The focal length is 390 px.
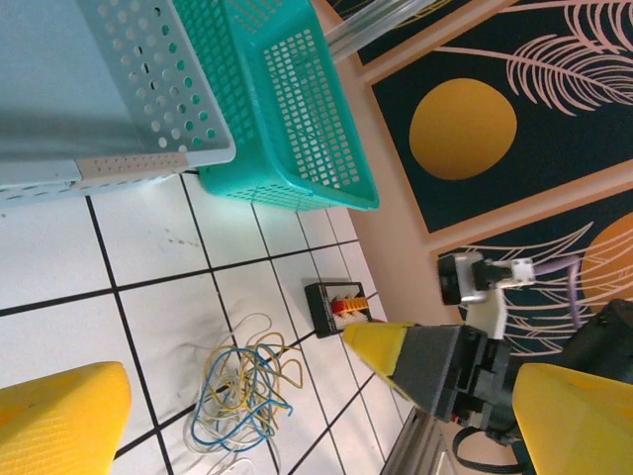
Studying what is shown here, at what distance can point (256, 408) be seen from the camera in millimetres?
323

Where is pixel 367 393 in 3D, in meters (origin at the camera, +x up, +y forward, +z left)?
(-0.213, 0.540, -0.073)

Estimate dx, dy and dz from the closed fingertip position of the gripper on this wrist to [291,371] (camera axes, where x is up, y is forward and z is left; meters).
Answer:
(-0.105, 0.318, 0.026)

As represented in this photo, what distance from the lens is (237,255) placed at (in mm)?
405

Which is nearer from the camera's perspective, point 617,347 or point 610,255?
point 617,347

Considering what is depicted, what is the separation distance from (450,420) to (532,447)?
0.20 m

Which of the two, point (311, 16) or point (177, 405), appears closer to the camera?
point (177, 405)

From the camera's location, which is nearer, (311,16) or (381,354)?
(381,354)

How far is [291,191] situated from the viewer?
0.40m

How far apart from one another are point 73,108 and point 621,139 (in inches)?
28.25

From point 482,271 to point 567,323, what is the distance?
457mm

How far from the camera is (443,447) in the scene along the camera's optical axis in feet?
2.35

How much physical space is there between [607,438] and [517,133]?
27.16 inches

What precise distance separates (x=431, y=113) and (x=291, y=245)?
0.40 meters

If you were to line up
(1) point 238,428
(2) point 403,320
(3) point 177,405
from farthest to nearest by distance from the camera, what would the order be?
(2) point 403,320 > (1) point 238,428 > (3) point 177,405

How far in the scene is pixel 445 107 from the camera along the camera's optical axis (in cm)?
70.2

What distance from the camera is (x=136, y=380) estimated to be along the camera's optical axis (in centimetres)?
26.4

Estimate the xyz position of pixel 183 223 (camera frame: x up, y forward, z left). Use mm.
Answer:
(15, 353, 119)

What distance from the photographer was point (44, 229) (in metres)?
0.25

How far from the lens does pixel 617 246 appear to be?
0.60m

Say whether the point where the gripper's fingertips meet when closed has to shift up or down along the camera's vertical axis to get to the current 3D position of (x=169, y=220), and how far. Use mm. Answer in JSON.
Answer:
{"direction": "up", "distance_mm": 51}

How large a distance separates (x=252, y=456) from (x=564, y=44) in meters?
0.73

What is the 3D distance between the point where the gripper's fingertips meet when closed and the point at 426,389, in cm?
18.2

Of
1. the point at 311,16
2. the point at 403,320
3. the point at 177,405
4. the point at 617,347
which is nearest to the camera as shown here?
the point at 617,347

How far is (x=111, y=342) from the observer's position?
25.9 cm

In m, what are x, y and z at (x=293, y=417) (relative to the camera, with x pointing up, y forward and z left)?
(-0.177, 0.389, 0.021)

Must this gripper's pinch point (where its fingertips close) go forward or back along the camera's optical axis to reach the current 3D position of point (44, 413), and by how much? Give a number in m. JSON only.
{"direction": "back", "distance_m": 0.026}
